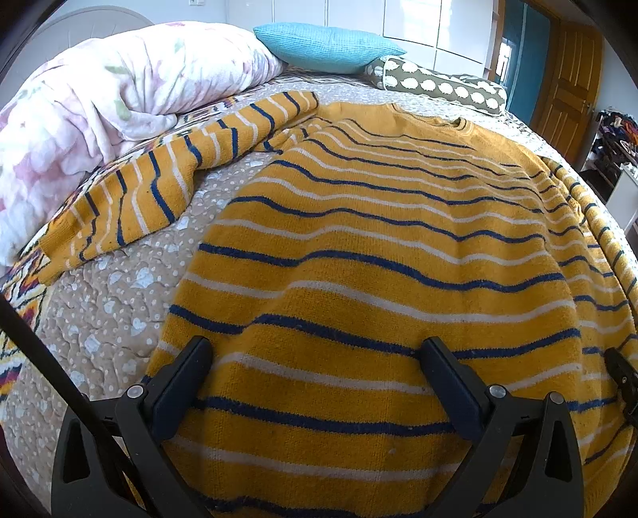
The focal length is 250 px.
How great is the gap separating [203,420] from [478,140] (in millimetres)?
431

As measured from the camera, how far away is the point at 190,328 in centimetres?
10.6

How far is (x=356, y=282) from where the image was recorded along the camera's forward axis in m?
0.115

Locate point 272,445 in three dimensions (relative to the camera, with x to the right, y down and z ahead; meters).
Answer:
(-0.016, 0.066, 0.072)

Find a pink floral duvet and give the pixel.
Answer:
(100, 112)

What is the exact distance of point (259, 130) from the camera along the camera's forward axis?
19.9 cm

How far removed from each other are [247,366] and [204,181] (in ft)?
0.565

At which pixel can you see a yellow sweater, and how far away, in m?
(359, 247), 0.128 m

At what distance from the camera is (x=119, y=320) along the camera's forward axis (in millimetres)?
111

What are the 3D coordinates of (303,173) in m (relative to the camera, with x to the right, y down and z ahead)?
(-0.010, -0.071, 0.176)

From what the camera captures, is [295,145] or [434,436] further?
[295,145]

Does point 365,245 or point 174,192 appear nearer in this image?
point 365,245

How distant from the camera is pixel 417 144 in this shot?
235 millimetres

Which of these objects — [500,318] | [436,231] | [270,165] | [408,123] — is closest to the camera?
[500,318]

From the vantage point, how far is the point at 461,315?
10.9 centimetres

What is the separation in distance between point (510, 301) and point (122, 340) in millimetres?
222

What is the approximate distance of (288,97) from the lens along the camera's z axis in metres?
0.229

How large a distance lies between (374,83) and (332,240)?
63.9cm

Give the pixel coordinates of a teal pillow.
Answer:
(327, 48)

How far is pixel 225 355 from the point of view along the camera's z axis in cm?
9.6
